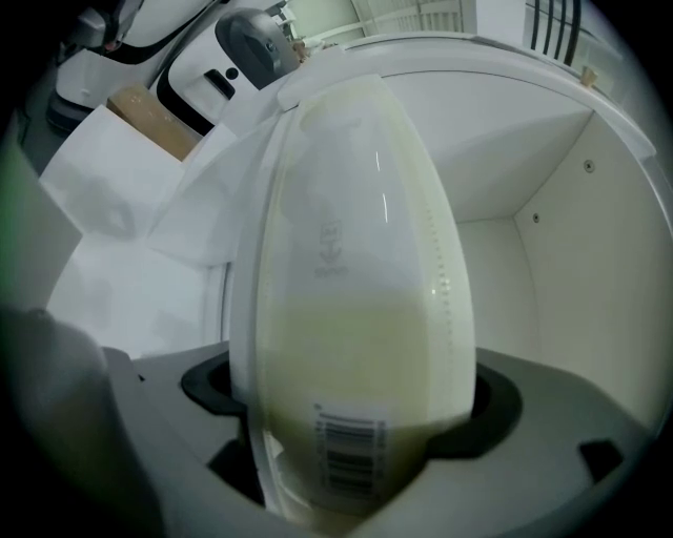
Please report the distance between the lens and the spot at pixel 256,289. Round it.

6 centimetres

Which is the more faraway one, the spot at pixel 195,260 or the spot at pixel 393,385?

The spot at pixel 195,260

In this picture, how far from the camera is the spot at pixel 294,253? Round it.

6 centimetres

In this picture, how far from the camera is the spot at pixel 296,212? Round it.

7 centimetres

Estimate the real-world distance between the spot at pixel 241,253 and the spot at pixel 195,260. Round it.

47 centimetres

